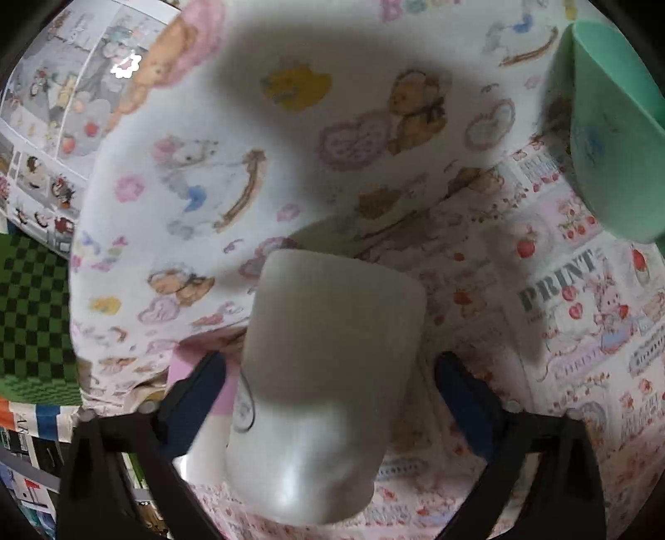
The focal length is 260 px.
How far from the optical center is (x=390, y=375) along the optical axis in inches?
3.58

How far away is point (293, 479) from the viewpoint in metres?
0.074

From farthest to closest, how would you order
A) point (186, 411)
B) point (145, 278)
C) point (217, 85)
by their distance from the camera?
point (145, 278) > point (186, 411) > point (217, 85)

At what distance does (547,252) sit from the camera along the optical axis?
0.319 ft

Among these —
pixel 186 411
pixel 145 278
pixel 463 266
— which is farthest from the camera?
pixel 463 266

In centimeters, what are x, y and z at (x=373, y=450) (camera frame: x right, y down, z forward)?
(1.7, 7.1, 8.8)

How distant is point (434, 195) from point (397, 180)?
34 millimetres

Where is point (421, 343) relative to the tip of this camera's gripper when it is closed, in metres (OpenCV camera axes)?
(0.048, -0.002, 0.001)

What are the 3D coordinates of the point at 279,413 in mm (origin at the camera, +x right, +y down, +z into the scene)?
(-18, 48, 81)

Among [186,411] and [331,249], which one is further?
[331,249]

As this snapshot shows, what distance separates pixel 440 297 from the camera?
0.128m

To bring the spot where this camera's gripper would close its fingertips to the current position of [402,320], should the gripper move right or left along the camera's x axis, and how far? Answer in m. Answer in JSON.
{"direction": "right", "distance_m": 0.026}

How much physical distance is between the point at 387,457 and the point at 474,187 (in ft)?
0.554

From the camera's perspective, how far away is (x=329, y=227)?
0.123 metres

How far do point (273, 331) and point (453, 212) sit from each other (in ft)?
0.377

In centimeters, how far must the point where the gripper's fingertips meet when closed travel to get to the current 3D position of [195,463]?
14.6

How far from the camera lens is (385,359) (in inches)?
3.50

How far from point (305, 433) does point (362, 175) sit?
0.332 feet

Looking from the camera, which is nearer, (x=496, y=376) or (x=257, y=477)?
(x=257, y=477)

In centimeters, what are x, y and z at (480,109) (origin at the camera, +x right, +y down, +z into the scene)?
(6.3, -7.2, 7.6)

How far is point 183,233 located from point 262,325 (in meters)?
0.047

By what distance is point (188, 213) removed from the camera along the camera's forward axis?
0.077 metres

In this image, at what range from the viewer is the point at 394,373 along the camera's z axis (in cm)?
9.2

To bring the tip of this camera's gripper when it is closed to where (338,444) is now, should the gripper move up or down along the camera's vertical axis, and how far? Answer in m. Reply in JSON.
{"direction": "down", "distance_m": 0.024}

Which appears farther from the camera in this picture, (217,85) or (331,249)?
(331,249)

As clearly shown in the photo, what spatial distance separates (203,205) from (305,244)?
0.198ft

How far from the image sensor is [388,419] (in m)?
0.093
